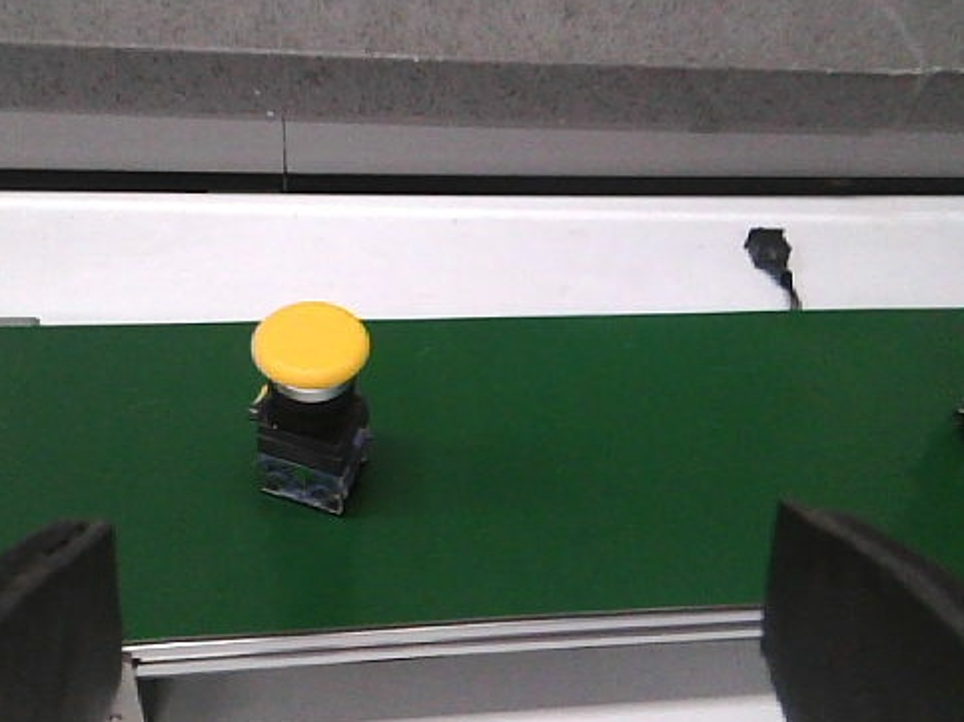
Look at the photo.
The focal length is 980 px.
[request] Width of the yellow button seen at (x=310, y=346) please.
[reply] 3.7 centimetres
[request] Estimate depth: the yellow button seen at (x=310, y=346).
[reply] 31.2 centimetres
